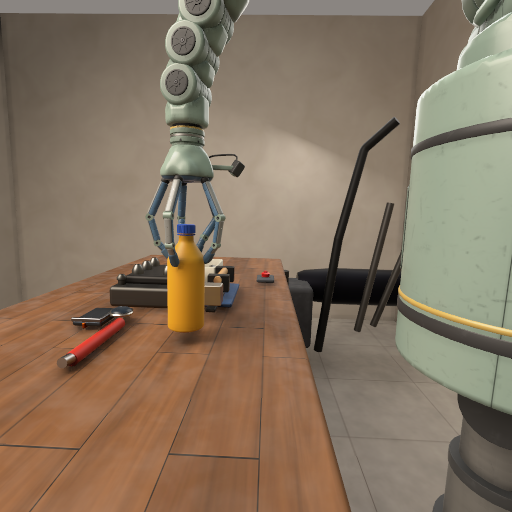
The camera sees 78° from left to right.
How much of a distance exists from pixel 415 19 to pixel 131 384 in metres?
3.695

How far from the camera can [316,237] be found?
3.133 meters

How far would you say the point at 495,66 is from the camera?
292 millimetres

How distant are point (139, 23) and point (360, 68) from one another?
2091 mm

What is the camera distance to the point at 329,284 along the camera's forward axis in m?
2.120

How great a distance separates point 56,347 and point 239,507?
0.437 m

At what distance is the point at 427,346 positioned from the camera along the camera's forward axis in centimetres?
36.7

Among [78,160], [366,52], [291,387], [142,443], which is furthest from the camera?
[78,160]

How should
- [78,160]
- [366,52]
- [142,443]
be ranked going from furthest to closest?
[78,160], [366,52], [142,443]

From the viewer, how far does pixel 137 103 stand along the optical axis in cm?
302.1

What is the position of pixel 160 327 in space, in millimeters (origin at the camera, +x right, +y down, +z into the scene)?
(-196, 147, 645)

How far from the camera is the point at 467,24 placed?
2.162m

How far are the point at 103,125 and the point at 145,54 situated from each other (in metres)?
0.774

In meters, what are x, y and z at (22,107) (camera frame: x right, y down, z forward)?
(-2.275, -1.447, 3.066)

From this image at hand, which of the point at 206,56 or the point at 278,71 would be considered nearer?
the point at 206,56

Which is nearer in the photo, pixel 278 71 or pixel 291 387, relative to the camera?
pixel 291 387

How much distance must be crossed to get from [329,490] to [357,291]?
6.483ft

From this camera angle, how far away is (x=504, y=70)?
0.940 ft

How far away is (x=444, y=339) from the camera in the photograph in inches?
13.60

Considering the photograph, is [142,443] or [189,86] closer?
[142,443]

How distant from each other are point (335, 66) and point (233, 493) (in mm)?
3372

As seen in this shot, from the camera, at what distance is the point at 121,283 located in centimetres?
77.6

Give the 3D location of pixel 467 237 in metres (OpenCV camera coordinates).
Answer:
(0.215, -0.019, 0.320)
